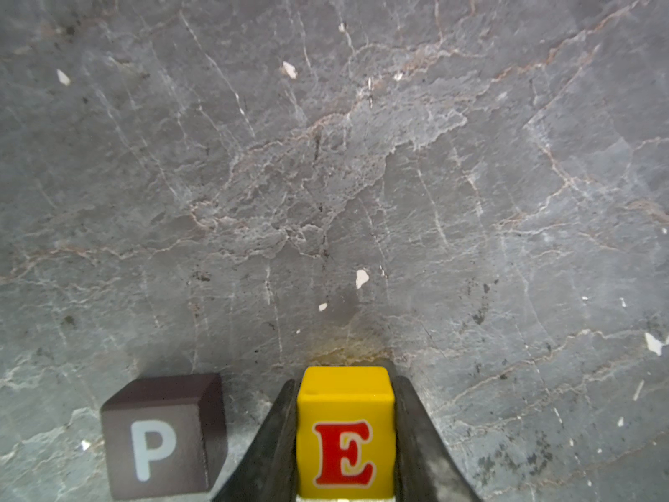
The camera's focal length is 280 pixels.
The Euclidean distance from the spot at pixel x=356, y=92 to the floor @ x=338, y=174 measures 0.025 m.
The Euclidean distance from the spot at pixel x=245, y=175 to the spot at pixel x=630, y=116 measures 0.130 m.
The Euclidean distance from the spot at pixel x=250, y=426 to the spot at pixel x=385, y=39 measures 0.129 m.
The Euclidean distance from the spot at pixel x=187, y=34 to the spot at pixel x=628, y=340 measures 0.177 m.
From the viewpoint of this photo, the floor @ x=338, y=174 is 0.091 m away.
